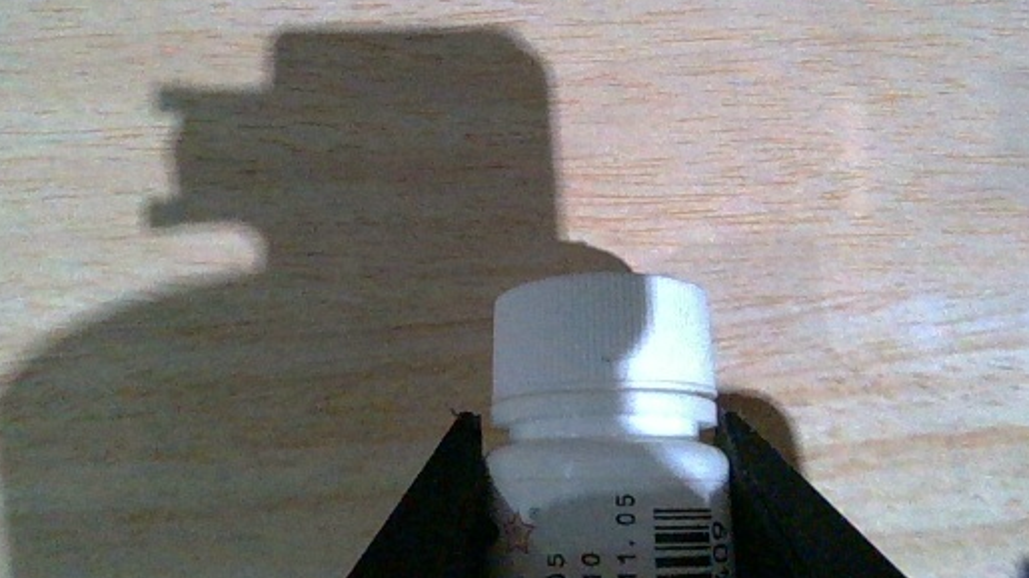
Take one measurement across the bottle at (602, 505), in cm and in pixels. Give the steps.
Real span ≈ 2.4 cm
Edges: (494, 505), (728, 505)
Span in pixels = 728 − 494 = 234 px
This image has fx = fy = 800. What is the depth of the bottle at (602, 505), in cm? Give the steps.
Depth = focal length × real span / span in pixels = 800 × 2.4 / 234 = 8.2 cm
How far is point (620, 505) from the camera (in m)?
0.079
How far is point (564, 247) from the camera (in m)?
0.128
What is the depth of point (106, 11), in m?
0.137
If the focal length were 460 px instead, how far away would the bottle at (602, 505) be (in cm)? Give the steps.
Depth = focal length × real span / span in pixels = 460 × 2.4 / 234 = 4.7 cm
